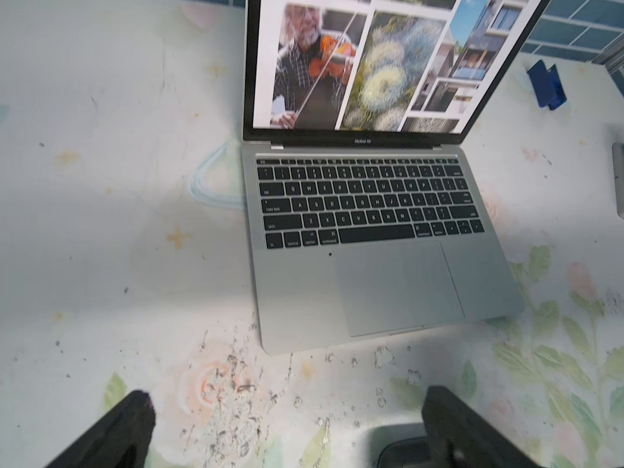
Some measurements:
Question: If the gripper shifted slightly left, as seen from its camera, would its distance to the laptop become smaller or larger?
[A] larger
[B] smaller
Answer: A

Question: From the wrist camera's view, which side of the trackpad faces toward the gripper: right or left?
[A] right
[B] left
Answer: B

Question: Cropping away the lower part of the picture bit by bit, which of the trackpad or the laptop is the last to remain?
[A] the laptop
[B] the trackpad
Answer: A

